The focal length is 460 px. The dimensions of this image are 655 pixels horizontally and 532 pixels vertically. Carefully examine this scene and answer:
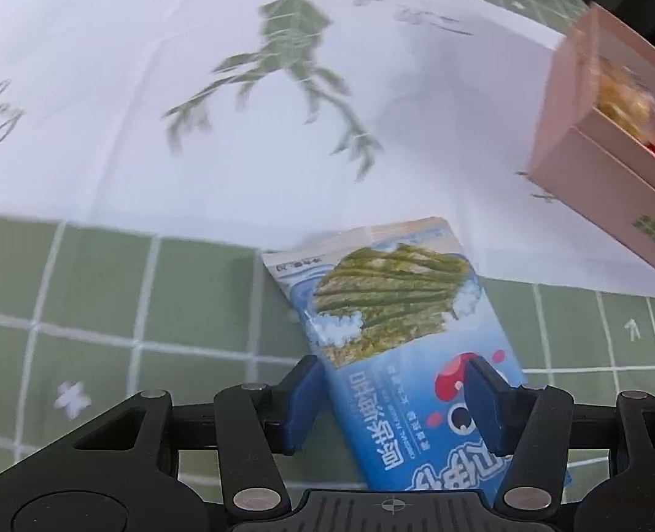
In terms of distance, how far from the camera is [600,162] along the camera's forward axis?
8.89 inches

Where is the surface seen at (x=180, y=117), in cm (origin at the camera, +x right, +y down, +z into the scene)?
(-7.8, -7.6, 22.3)

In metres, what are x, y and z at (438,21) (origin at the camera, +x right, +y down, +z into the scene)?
(0.084, -0.197, 0.324)

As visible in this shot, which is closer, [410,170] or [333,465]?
[333,465]

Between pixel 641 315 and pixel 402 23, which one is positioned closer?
pixel 641 315

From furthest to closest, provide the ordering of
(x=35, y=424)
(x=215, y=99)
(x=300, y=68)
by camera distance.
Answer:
(x=300, y=68)
(x=215, y=99)
(x=35, y=424)

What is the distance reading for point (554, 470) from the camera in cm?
6.4

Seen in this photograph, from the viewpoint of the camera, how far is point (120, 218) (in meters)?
0.192

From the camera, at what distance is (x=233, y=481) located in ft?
0.222

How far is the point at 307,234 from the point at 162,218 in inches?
2.63

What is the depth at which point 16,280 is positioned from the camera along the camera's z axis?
0.167 metres

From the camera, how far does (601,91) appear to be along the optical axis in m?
0.260

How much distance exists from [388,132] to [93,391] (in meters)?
0.200

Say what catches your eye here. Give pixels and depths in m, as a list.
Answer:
- blue seaweed snack bag (390, 329): 0.167 m

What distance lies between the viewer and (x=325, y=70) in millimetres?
263

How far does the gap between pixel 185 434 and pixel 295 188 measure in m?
0.149

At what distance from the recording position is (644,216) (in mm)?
234

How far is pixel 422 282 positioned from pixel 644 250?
185mm
